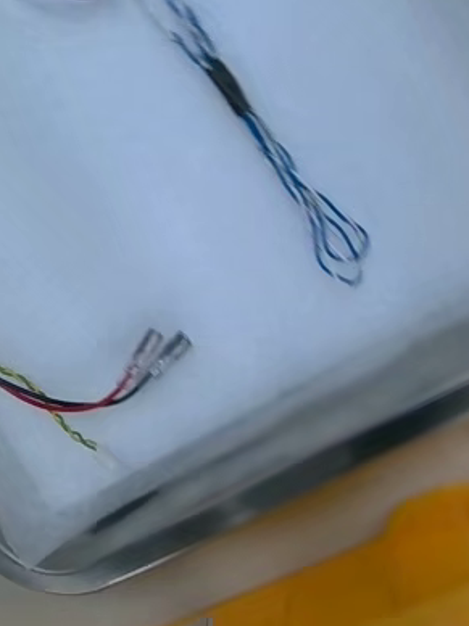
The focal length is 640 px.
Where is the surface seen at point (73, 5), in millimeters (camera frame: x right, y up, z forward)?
(-50, 94, 197)

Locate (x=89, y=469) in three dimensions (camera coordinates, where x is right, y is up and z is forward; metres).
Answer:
(-0.053, -0.058, 0.227)

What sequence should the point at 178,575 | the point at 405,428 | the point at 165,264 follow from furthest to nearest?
the point at 178,575
the point at 165,264
the point at 405,428

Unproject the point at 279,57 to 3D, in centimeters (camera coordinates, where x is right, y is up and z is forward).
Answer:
(1.3, 7.5, 19.4)

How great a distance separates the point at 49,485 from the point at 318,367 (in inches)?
4.28

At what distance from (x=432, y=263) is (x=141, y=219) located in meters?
0.091

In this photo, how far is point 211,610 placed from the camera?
0.797 feet

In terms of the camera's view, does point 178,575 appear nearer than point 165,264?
No

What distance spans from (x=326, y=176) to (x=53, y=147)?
8.7 centimetres

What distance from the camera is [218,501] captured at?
20.1 cm

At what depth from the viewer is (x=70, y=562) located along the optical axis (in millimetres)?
217

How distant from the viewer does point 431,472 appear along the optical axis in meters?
0.224

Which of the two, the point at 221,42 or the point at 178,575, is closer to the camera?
the point at 221,42

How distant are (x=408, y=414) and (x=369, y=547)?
6.8cm

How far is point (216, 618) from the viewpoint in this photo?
233 millimetres

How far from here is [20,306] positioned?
0.714ft

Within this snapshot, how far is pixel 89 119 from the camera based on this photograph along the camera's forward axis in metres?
0.203

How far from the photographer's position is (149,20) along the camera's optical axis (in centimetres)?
19.6

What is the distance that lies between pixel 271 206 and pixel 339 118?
0.104ft

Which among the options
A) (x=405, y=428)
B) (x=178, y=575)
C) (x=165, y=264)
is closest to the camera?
(x=405, y=428)

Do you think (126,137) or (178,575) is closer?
(126,137)

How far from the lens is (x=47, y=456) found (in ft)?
0.746

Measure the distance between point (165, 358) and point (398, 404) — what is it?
76 mm
